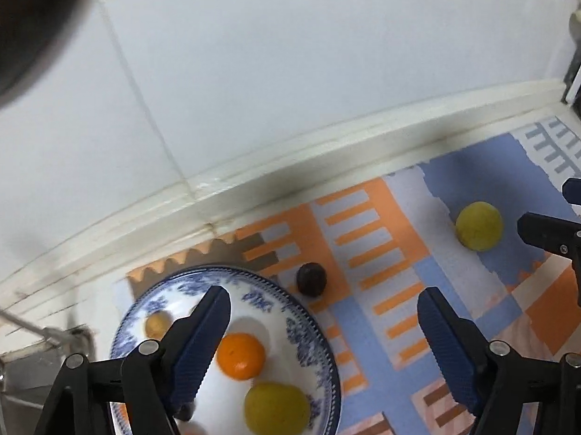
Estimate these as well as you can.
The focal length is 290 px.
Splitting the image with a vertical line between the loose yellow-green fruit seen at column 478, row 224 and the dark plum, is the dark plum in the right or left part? left
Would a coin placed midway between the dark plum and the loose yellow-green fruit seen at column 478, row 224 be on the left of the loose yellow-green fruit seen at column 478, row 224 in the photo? yes
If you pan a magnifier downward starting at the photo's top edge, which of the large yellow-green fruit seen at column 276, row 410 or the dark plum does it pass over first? the dark plum
